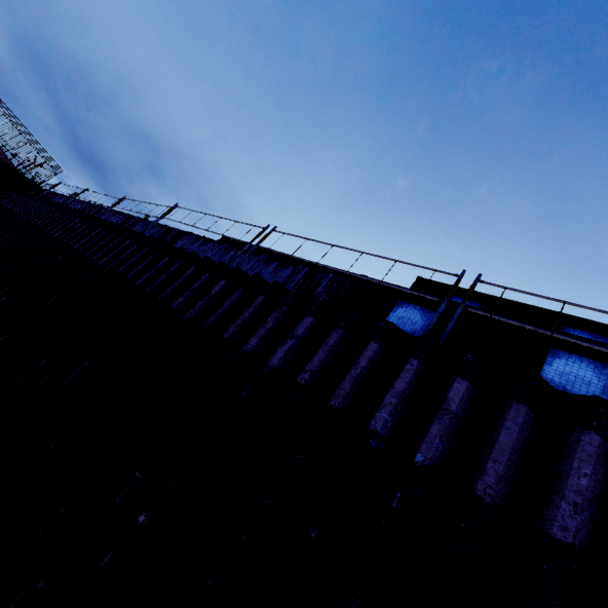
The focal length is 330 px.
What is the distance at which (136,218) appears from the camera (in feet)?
52.1

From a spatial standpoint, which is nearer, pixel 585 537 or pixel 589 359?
pixel 585 537

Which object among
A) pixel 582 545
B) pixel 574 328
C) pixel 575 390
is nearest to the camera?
pixel 582 545

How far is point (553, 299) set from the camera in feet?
12.8

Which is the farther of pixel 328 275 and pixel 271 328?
pixel 328 275

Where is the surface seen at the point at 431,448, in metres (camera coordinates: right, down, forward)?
(1.14, 1.28, 2.95)

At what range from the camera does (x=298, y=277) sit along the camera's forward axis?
9.01 m

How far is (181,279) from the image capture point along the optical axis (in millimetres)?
6144

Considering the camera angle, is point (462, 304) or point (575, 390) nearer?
point (462, 304)

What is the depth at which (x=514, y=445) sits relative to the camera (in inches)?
109

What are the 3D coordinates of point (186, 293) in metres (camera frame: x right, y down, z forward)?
(-2.09, -0.19, 5.80)

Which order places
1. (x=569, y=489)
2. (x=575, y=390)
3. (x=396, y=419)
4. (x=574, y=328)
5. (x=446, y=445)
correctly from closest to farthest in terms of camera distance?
(x=569, y=489)
(x=446, y=445)
(x=396, y=419)
(x=575, y=390)
(x=574, y=328)

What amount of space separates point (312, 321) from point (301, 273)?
15.7ft

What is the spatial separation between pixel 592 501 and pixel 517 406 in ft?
2.55

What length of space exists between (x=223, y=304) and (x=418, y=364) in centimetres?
312

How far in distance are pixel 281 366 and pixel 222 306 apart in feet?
5.46

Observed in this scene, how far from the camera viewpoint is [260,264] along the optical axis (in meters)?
10.00

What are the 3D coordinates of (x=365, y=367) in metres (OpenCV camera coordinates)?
(0.68, 0.71, 3.72)

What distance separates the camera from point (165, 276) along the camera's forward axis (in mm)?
6410

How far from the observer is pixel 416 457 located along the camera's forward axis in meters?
2.94

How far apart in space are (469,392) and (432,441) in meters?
0.62

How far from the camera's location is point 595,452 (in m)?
2.57

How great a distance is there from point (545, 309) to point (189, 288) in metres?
9.03
